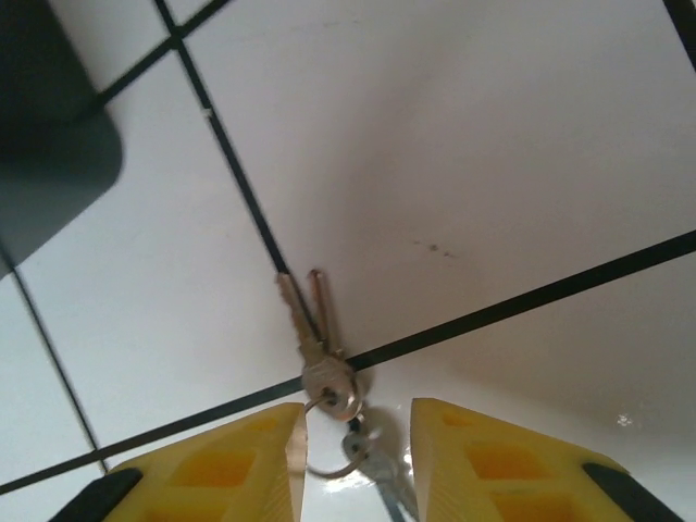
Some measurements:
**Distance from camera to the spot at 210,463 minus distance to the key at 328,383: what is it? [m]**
-0.041 m

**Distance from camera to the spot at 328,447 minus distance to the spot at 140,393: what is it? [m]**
-0.021 m

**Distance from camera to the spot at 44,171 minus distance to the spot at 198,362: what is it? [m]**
-0.022 m

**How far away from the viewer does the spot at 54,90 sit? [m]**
0.116 m

